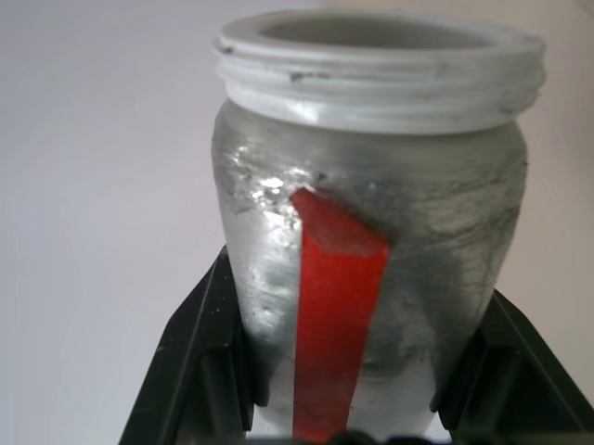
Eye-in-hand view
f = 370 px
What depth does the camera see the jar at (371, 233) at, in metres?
0.05 metres
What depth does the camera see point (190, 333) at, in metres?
0.06 metres
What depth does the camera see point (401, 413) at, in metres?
0.07 metres
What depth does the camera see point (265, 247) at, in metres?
0.06 metres
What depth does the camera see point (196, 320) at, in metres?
0.06 metres
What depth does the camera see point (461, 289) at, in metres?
0.06 metres
